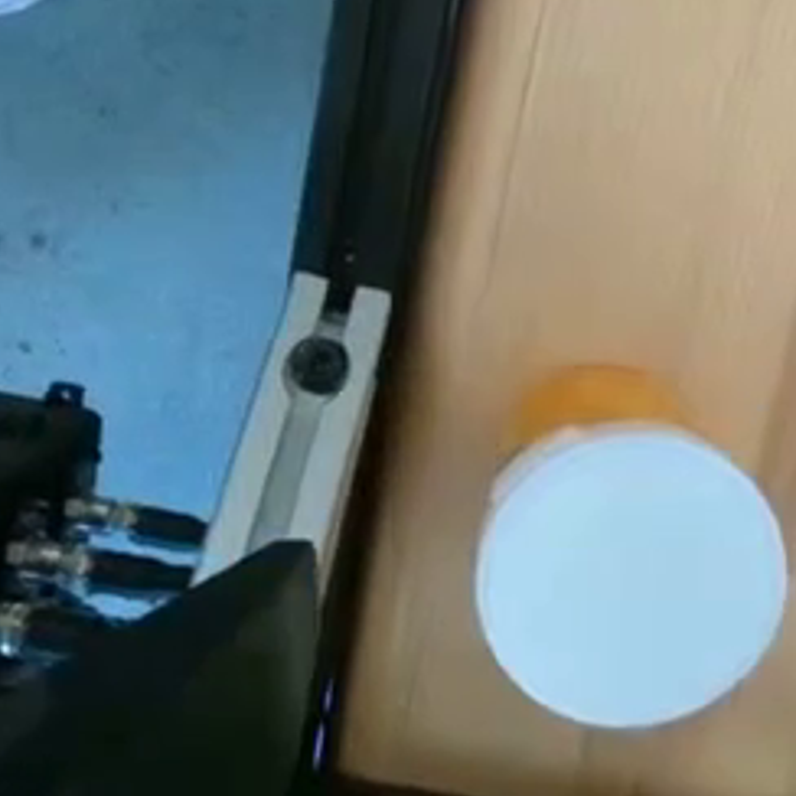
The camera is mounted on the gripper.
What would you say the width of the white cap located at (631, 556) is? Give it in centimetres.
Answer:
4.4
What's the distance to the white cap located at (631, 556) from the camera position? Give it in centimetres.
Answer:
14.8
